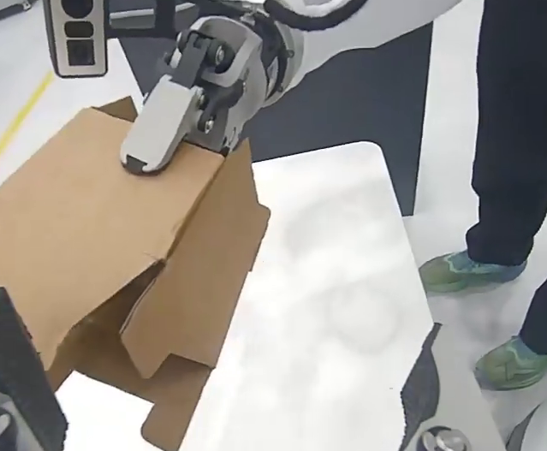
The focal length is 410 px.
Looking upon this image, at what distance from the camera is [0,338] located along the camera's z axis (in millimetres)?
84

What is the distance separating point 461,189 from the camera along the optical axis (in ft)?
4.97

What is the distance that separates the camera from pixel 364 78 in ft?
3.69

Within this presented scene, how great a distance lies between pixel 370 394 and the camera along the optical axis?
0.38 m

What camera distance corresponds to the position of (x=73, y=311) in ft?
0.47

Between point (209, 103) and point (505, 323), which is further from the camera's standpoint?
point (505, 323)

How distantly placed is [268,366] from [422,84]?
95.8cm

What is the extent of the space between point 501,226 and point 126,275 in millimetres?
1067

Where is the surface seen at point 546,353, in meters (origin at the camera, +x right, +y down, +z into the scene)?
(0.639, 0.295, 0.974)

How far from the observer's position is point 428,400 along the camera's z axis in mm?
98

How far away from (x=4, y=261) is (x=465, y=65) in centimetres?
229.0

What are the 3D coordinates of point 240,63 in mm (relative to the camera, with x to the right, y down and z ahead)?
(-18, -87, 240)

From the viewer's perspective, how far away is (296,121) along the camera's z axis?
47.27 inches

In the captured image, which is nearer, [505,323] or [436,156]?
[505,323]

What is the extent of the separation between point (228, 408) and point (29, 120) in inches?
116.59

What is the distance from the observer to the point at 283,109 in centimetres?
117.6

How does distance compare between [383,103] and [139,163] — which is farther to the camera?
[383,103]

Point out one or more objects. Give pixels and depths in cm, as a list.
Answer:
- carton (97,245): 16.2 cm
